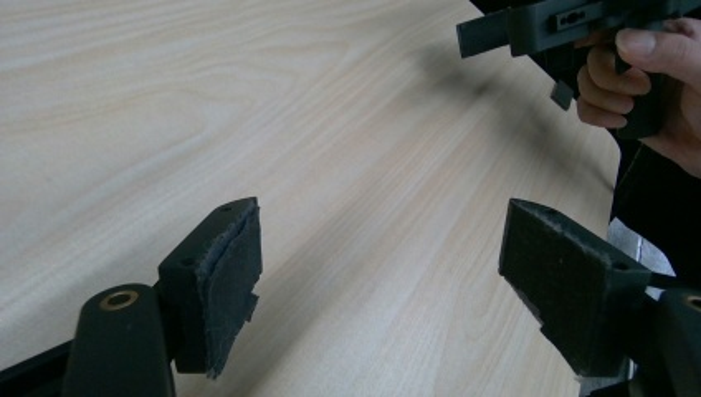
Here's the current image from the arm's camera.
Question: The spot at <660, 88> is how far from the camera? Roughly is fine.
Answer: Roughly 24 centimeters.

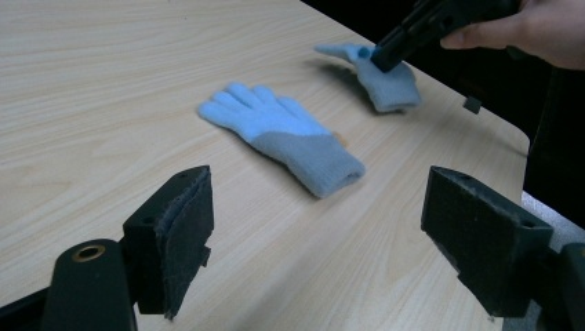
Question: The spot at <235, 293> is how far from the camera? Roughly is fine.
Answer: Roughly 15 centimeters.

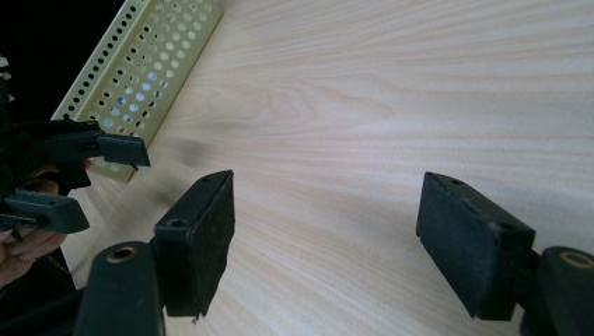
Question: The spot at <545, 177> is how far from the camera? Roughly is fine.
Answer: Roughly 11 centimeters.

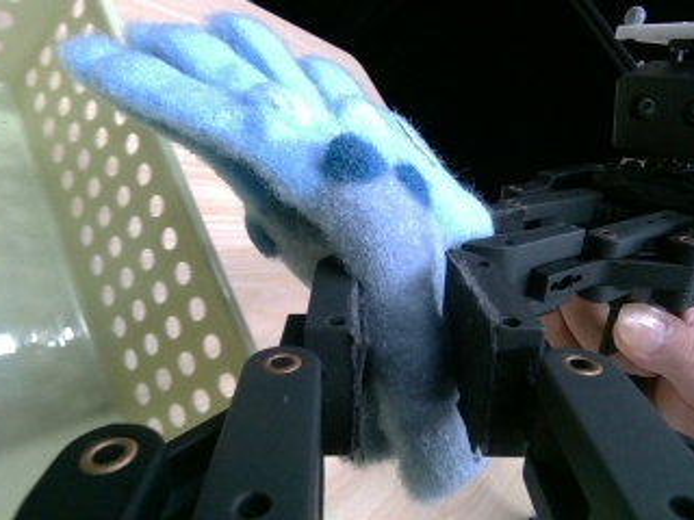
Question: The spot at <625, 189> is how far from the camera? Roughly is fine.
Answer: Roughly 18 centimeters.

